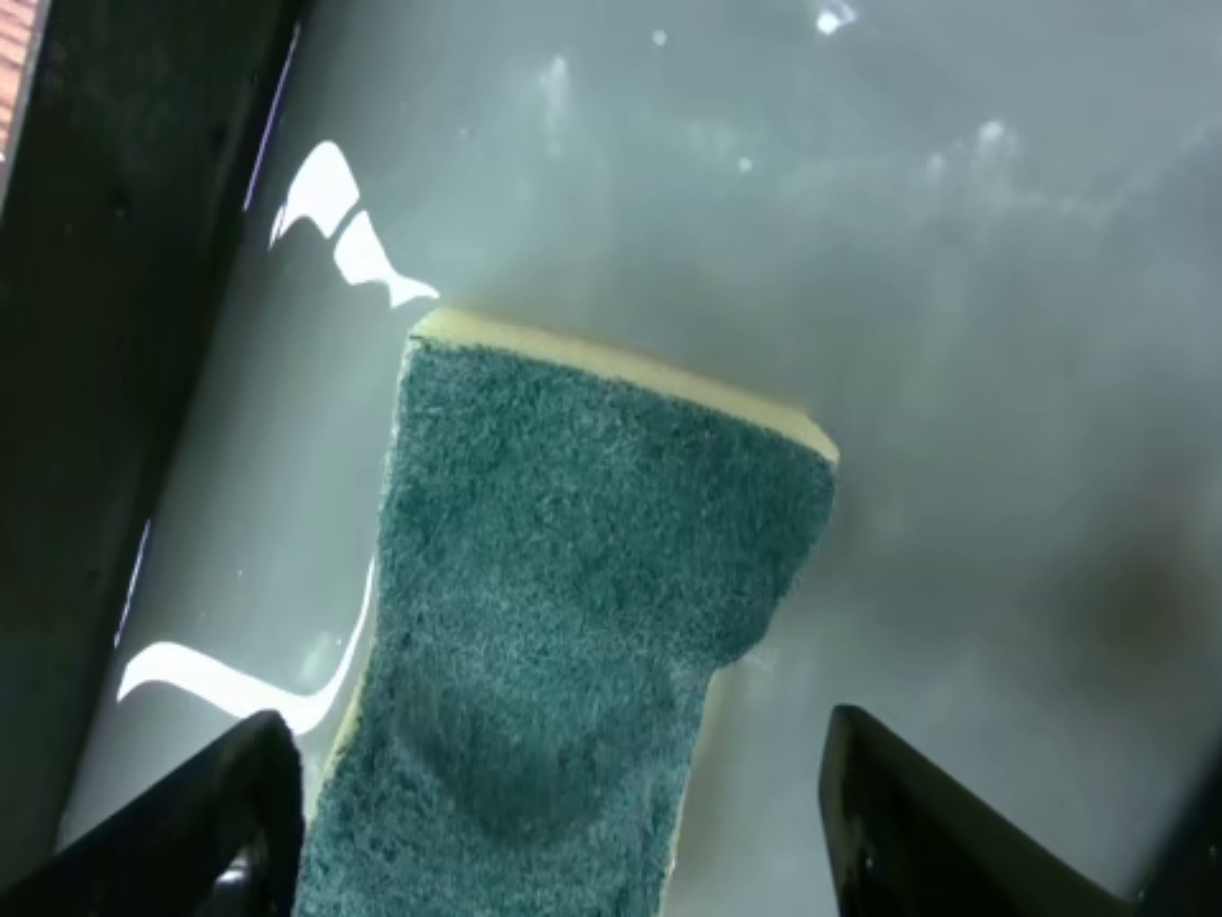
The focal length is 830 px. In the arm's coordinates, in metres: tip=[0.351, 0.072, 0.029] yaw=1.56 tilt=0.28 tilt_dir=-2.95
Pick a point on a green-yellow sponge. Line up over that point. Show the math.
Green-yellow sponge: pixel (584, 587)
Spot straight below the gripper: (557, 718)
Error right in the image ≈ 0.003 m
Error up in the image ≈ 0.018 m
Image right, in the arm's axes = (cos(yaw), sin(yaw)) = (cos(1.56), sin(1.56)) = (0.011, 1.000)
Image up, in the arm's axes = (-sin(yaw), cos(yaw)) = (-1.000, 0.011)
Move = error right × image right + error up × image up = 0.003 × (0.011, 1.000) + 0.018 × (-1.000, 0.011) = (-0.018, 0.003) m
Target = tip + move = (0.351, 0.072) + (-0.018, 0.003) = (0.333, 0.075) m
Distance to move = √((-0.018)² + 0.003²) = 0.018 m
Already lined up (within 0.02 m)? 0.018 < 0.02, so yes
